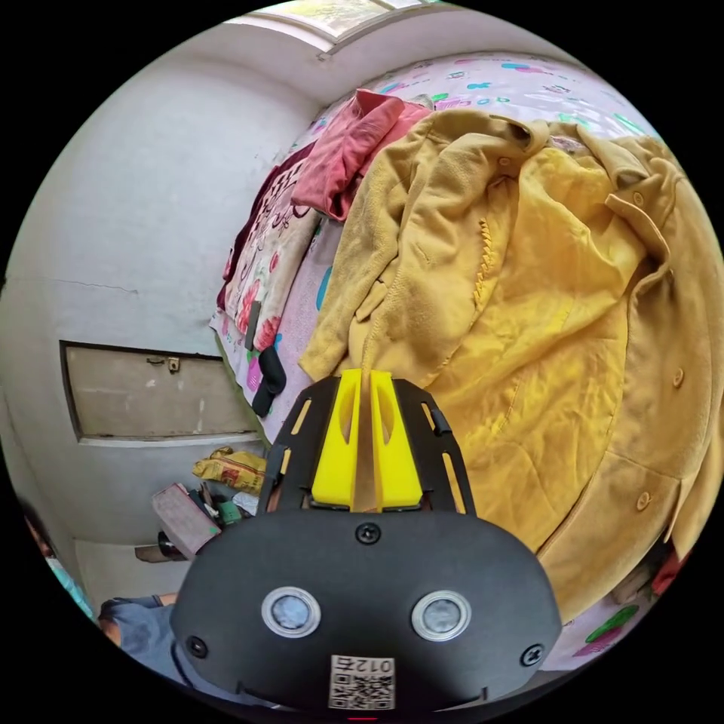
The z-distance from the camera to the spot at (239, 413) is 201.8 centimeters.
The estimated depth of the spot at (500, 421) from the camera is 23.0 centimeters.
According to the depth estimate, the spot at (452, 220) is 25.9 centimeters from the camera.
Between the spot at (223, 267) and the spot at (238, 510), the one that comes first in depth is the spot at (223, 267).
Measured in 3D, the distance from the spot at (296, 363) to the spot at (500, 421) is 52.9 centimeters.
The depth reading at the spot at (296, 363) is 59.9 centimeters.
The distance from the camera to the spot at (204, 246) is 116.4 centimeters.
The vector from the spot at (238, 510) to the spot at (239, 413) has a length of 120.6 centimeters.
